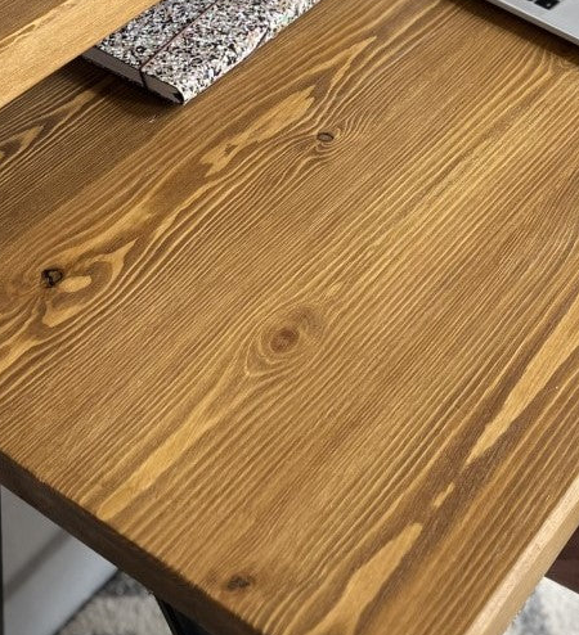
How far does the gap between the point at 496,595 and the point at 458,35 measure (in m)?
0.50

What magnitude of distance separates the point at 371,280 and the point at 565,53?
299 mm

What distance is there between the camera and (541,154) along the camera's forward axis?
0.84 metres

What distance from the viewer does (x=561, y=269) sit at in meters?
0.76

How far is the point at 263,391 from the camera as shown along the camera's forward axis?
0.71 m

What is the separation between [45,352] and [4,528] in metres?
0.59

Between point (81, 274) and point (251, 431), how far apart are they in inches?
6.8

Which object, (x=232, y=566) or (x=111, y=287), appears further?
(x=111, y=287)

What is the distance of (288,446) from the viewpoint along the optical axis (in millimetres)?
681

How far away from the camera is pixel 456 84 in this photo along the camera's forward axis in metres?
0.90

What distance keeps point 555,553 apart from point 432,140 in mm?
335

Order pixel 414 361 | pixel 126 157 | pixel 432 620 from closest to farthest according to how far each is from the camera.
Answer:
1. pixel 432 620
2. pixel 414 361
3. pixel 126 157

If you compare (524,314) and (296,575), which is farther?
(524,314)

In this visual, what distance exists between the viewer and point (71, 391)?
0.72 m

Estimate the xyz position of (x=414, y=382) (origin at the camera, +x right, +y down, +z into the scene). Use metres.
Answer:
(0.07, 0.04, 0.71)

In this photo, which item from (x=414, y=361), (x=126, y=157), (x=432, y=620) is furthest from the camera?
(x=126, y=157)

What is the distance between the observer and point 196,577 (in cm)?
63

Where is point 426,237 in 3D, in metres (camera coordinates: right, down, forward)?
(0.09, -0.05, 0.79)

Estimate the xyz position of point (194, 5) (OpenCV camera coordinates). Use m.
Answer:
(-0.07, -0.24, 0.93)

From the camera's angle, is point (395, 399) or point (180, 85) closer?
point (395, 399)

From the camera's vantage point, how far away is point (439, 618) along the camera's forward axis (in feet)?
1.97

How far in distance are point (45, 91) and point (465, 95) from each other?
313 mm

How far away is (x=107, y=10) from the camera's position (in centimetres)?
79
